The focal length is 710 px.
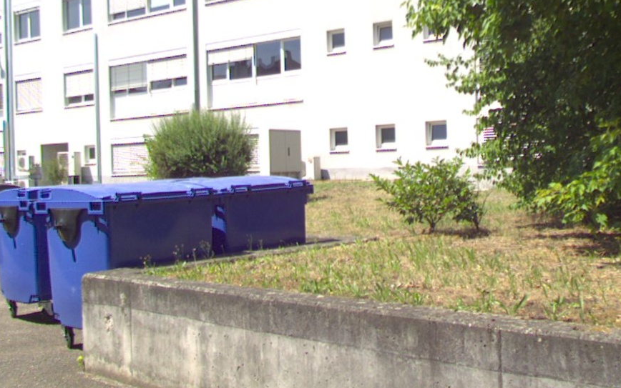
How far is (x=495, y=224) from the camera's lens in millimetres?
8174

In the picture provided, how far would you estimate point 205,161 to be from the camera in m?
19.6

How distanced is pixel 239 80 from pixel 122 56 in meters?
4.70

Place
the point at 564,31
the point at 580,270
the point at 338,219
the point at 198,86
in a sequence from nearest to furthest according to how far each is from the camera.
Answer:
the point at 580,270 → the point at 564,31 → the point at 338,219 → the point at 198,86

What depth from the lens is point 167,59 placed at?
26.8m

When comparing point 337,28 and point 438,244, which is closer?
point 438,244

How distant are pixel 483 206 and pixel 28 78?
2872cm

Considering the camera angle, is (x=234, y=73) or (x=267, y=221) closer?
(x=267, y=221)

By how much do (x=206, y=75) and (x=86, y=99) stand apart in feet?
28.2

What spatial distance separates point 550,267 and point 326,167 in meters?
18.5

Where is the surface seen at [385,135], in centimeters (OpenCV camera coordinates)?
(231, -175, 2173)

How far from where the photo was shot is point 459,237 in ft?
21.7

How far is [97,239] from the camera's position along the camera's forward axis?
17.9ft

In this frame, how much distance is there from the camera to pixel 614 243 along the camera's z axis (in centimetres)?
575

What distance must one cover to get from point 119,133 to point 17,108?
6982 mm

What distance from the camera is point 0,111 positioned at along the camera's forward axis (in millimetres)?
32966

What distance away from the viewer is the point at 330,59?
22.6m

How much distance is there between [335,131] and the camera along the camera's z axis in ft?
74.9

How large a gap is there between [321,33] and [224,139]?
5374 mm

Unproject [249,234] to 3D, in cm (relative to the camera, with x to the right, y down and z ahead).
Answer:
(-55, 36, 655)

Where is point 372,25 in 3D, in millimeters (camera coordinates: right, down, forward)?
(1909, -5034, 21709)

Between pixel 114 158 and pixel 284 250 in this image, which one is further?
pixel 114 158

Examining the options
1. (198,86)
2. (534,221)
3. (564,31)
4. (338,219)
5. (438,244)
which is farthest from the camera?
(198,86)
